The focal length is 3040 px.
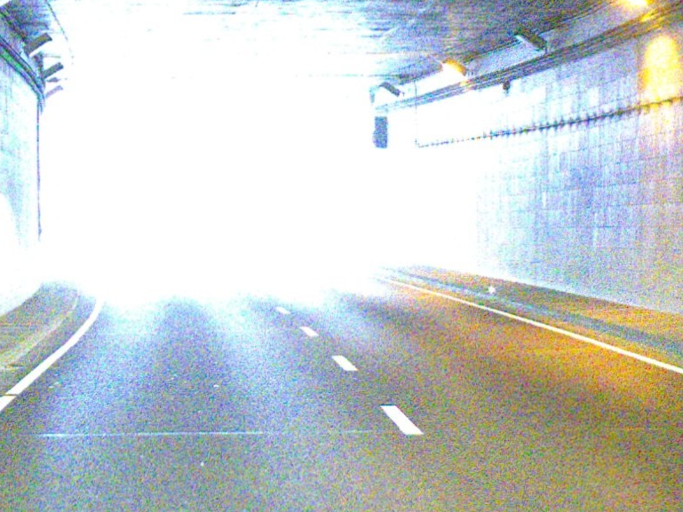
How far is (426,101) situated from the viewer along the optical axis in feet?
249

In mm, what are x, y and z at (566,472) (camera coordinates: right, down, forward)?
(1341, 1287, 18271)

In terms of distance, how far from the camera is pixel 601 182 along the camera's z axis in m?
48.5

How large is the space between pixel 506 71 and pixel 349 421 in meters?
39.8

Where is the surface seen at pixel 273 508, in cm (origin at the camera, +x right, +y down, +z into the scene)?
(-35, 132, 1603)

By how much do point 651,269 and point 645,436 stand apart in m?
22.3

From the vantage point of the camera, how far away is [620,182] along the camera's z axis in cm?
4653

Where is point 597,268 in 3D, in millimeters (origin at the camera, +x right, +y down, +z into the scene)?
(4093, 204, 48998)

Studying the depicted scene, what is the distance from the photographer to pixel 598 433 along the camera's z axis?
69.4 feet

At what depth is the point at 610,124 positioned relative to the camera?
1869 inches

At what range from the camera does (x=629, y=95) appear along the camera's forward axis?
149ft

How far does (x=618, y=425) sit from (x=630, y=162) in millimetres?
23522

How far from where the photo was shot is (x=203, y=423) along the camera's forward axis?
877 inches

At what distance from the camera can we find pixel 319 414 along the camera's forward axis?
23.2 m

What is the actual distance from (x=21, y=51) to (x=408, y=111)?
36.3 meters

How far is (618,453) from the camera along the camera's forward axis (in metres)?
19.6

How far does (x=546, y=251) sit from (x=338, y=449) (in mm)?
36298
